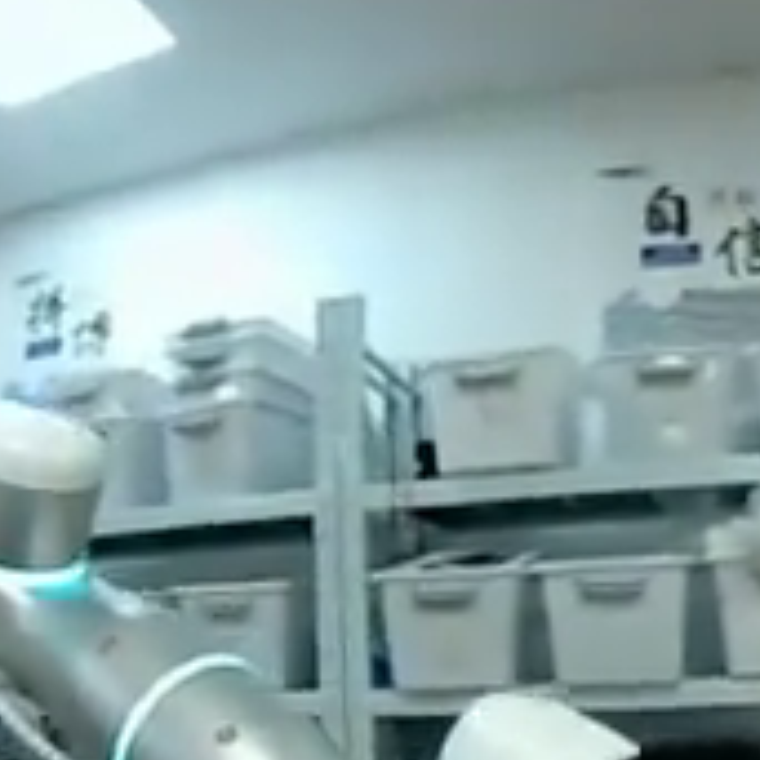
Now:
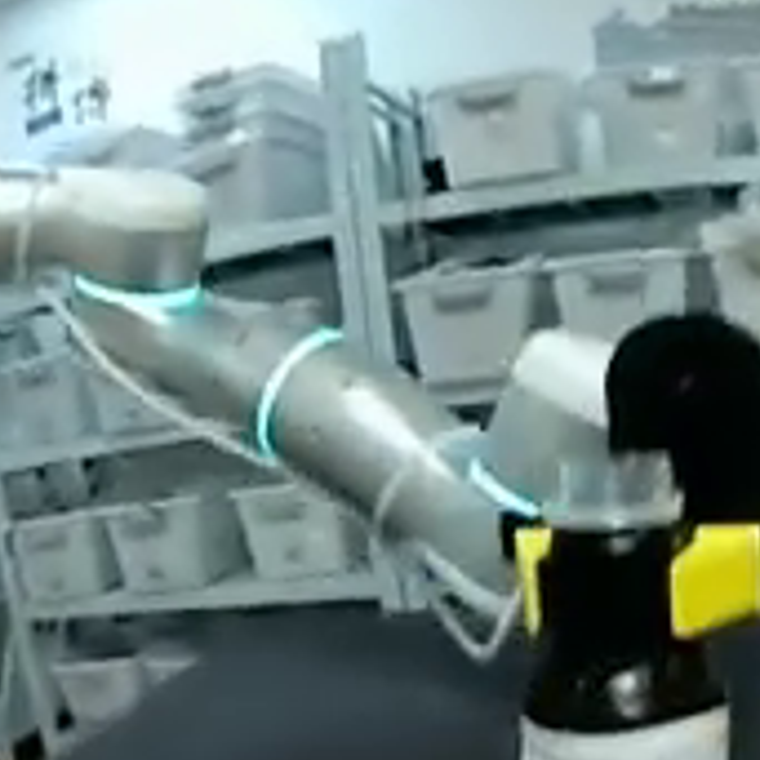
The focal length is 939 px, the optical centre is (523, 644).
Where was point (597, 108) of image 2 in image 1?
[602, 396]
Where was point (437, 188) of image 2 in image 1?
[428, 474]
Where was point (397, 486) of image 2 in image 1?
out of view
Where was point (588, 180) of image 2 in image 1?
[588, 475]
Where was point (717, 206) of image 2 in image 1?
[725, 509]
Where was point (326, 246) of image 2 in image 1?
[306, 525]
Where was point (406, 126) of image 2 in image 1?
[403, 402]
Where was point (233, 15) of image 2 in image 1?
[245, 264]
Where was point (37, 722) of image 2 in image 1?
out of view
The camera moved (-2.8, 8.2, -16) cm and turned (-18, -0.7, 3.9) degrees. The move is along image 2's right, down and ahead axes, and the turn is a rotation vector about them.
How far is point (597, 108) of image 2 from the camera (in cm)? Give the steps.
Same point in image 1: (602, 396)
Lens distortion: too large to triangulate
Depth by eye ≈ 176.2 cm
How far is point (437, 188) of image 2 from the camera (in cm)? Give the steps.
Same point in image 1: (428, 474)
Lens distortion: too large to triangulate
Depth by eye ≈ 188.6 cm
